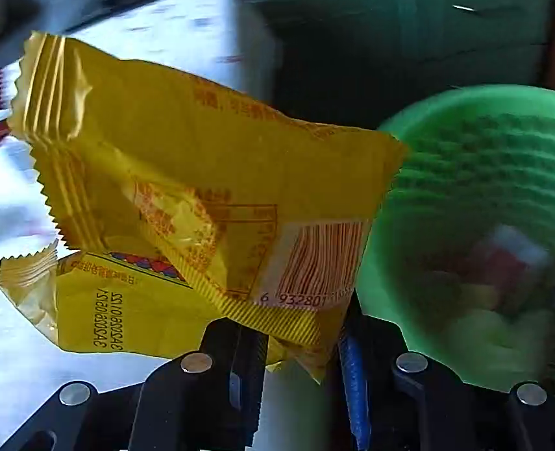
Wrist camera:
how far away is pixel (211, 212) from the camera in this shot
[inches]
3.1
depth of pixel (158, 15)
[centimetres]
52.9
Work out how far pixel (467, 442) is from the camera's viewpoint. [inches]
2.2
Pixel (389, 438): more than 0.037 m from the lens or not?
yes
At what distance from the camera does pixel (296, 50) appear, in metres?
0.742
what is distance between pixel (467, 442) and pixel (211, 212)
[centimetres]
6.4
